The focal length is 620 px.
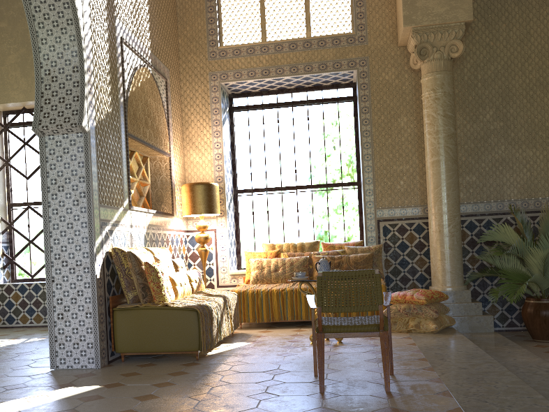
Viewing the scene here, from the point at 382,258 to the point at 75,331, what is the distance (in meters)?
6.61

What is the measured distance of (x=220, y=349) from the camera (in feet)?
29.7

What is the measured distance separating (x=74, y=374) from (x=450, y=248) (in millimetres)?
7041

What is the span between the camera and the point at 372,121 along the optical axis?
12656 millimetres

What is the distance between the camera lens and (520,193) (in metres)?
12.2

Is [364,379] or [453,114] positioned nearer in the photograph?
[364,379]

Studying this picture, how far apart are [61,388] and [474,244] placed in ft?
27.9

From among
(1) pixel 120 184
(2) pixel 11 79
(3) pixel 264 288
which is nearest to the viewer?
(1) pixel 120 184

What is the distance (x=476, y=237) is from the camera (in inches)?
483

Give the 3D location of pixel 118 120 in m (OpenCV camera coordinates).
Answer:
(-2.34, -1.28, 9.26)

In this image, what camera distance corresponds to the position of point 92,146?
822cm

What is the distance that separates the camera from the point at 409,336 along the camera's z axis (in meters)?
9.57

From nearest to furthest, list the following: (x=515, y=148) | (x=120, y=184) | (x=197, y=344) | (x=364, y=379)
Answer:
1. (x=364, y=379)
2. (x=197, y=344)
3. (x=120, y=184)
4. (x=515, y=148)

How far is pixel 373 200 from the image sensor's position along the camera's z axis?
1255cm

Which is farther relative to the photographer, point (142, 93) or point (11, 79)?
point (11, 79)

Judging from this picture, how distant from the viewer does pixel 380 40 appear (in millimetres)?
12742

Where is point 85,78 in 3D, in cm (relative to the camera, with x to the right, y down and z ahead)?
(-247, -166, 808)

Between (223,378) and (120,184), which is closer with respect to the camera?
(223,378)

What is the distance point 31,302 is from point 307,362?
8.02m

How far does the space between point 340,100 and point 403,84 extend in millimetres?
1582

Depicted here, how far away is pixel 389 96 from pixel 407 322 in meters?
4.84

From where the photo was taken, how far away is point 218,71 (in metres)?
13.1

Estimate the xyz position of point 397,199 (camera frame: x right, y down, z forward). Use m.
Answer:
(2.44, -0.12, 12.50)
